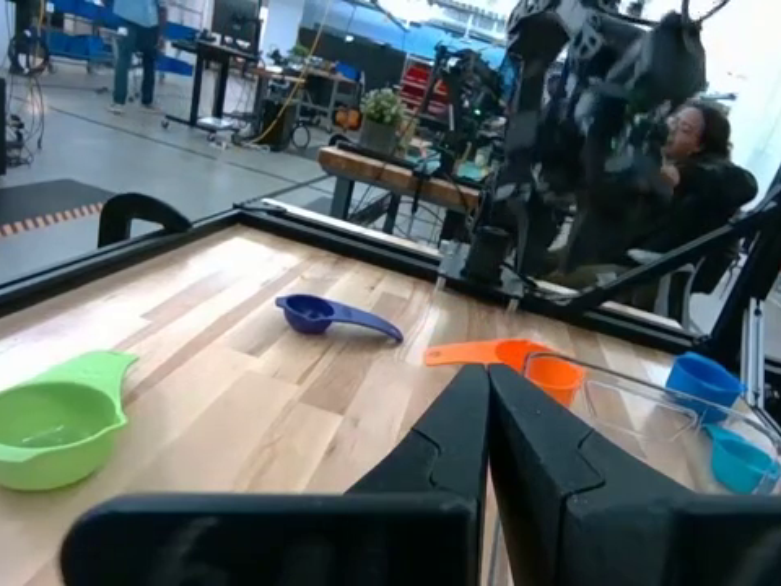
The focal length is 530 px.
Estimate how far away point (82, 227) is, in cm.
275.6
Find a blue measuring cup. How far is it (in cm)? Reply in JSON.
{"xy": [314, 311], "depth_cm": 54.2}
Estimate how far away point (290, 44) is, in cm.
477.2
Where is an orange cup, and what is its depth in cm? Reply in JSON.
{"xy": [557, 375], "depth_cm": 47.8}
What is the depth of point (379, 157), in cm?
189.4
